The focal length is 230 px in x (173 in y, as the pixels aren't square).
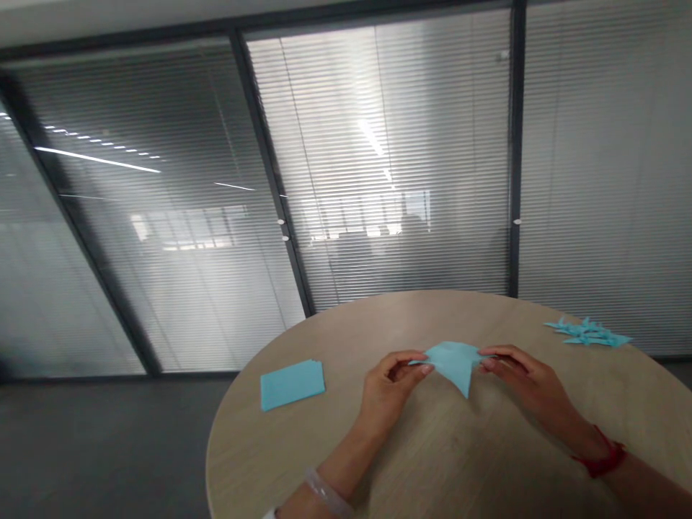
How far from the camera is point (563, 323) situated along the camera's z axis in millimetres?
482

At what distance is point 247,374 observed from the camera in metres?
0.537

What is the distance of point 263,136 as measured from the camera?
1118 mm

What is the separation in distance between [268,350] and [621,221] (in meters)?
1.567

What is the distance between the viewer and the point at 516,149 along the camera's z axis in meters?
0.865

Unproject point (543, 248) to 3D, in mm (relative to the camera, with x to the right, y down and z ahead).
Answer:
(956, -75, 953)

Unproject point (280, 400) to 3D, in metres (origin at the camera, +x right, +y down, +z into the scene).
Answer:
(-0.111, 0.330, 0.438)

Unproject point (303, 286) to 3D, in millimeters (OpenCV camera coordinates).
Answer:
(-219, 193, 1328)

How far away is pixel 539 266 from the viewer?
0.964 m

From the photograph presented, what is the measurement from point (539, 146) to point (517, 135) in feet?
0.401

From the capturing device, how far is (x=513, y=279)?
40.63 inches

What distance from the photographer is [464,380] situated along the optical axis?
0.256 m

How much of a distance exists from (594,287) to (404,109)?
2.066 metres

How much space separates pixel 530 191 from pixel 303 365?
1.237 metres

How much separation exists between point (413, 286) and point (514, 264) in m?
0.930

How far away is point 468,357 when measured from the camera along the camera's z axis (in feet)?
0.911

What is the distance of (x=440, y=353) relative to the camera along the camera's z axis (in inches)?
11.71
